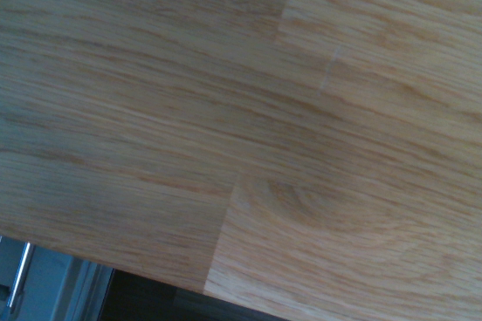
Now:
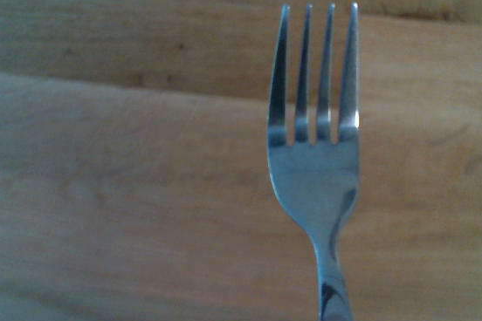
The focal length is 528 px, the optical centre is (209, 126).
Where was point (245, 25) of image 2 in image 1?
out of view
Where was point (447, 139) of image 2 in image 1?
out of view
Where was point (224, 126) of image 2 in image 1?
out of view
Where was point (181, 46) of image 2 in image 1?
out of view
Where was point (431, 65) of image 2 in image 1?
out of view
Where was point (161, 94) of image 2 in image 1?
out of view
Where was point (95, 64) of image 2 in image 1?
out of view
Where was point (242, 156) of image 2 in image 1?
out of view
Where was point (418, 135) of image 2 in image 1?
out of view
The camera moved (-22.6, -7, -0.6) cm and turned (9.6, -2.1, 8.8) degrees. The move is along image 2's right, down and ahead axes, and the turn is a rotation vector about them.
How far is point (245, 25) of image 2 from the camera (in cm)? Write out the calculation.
In image 1: out of view, so can't triangulate
Estimated depth ~ 26.3 cm
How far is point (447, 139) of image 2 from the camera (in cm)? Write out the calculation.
In image 1: out of view, so can't triangulate
Estimated depth ~ 24.7 cm
